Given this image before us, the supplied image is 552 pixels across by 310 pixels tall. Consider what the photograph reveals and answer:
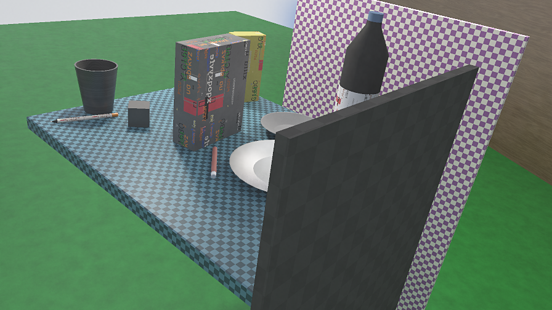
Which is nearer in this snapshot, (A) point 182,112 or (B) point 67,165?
(A) point 182,112

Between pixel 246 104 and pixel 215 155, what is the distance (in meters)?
0.330

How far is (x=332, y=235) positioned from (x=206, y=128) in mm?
402

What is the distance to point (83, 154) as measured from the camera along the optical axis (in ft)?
2.874

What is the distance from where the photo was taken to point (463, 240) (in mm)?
2355

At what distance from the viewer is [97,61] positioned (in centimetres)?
105.6

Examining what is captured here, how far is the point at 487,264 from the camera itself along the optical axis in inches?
86.43

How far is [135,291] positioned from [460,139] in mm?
1297

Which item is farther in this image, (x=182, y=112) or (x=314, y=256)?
(x=182, y=112)

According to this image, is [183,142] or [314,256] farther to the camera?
[183,142]

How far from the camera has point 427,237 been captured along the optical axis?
1.444 m

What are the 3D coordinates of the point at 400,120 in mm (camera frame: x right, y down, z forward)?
(190, -53, 691)

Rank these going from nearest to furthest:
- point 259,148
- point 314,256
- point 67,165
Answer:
point 314,256, point 259,148, point 67,165

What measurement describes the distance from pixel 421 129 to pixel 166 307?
4.253 feet

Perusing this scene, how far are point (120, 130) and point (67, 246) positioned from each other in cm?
117.4

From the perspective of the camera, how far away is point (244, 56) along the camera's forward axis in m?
0.967

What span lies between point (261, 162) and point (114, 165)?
0.285m

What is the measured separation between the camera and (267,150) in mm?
971

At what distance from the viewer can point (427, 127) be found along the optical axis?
2.626ft

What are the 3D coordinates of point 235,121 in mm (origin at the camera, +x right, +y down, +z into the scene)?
(-92, -76, 1030)

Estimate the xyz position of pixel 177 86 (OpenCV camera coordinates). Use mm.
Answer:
(-198, -138, 909)

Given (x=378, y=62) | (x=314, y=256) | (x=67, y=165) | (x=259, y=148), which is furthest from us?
(x=67, y=165)

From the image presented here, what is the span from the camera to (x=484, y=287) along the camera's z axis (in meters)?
2.044
